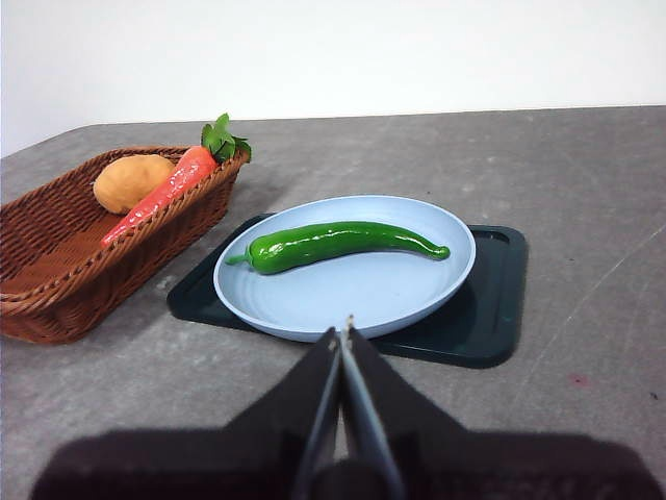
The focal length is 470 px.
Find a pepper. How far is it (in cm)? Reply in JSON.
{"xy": [333, 243], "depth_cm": 38.1}
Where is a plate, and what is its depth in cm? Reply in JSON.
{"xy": [406, 286], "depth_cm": 34.6}
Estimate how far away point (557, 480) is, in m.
0.05
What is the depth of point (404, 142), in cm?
62.8
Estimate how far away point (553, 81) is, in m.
0.64
